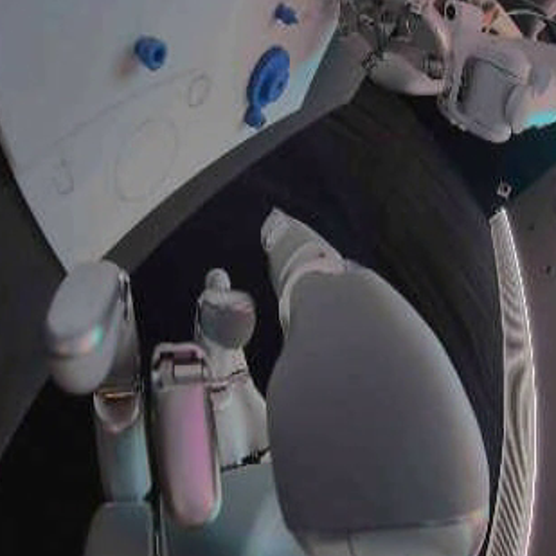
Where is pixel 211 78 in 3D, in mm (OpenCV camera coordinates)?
(-56, -139, 182)

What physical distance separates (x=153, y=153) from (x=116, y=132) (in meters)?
0.048

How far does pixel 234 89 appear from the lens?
22.1cm

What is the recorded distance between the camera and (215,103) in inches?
8.27

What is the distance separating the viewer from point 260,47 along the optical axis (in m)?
0.205

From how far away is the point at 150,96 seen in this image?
5.53 inches

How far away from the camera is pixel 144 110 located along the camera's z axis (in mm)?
145

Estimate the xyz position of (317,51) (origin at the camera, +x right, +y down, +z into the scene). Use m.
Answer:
(0.055, -0.267, 0.301)

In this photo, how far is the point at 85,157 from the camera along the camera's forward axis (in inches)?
4.73

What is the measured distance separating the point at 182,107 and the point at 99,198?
0.286 feet

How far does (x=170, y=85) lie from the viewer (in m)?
0.150

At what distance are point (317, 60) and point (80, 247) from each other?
0.368 meters

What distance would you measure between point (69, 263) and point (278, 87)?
25.1cm

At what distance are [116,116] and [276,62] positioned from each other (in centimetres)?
17.2

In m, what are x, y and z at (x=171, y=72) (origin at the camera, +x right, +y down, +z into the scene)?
(-0.074, -0.119, 0.143)

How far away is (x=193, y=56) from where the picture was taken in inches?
5.86

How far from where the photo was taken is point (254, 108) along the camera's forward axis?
259 mm
